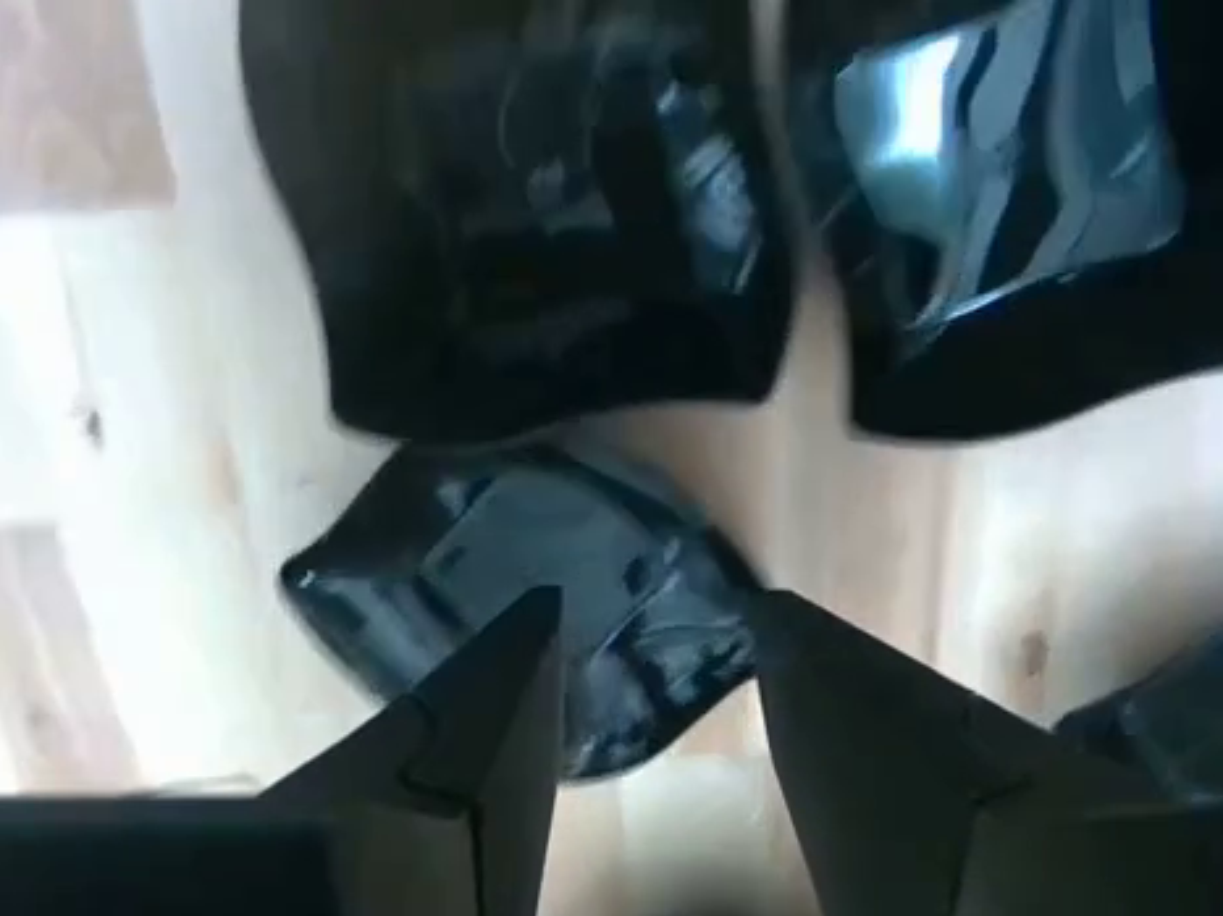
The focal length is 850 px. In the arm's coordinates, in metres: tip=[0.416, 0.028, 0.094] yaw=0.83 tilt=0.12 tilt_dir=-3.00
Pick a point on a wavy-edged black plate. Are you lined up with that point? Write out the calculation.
Wavy-edged black plate: pixel (478, 526)
Going straight down, the gripper lands at: (655, 458)
Error right in the image: about -0.037 m
Error up in the image: about -0.012 m
Image right, in the arm's axes = (cos(yaw), sin(yaw)) = (cos(0.83), sin(0.83)) = (0.675, 0.738)
Image up, in the arm's axes = (-sin(yaw), cos(yaw)) = (-0.738, 0.675)
Move = error right * image right + error up * image up = -0.037 * (0.675, 0.738) + (-0.012) * (-0.738, 0.675) = (-0.016, -0.035) m
Goal = tip + move = (0.416, 0.028) + (-0.016, -0.035) = (0.400, -0.007) m
Distance to move = sqrt((-0.016)^2 + (-0.035)^2) = 0.038 m
Lined up (within 0.02 m)? 0.038 >= 0.02, so no
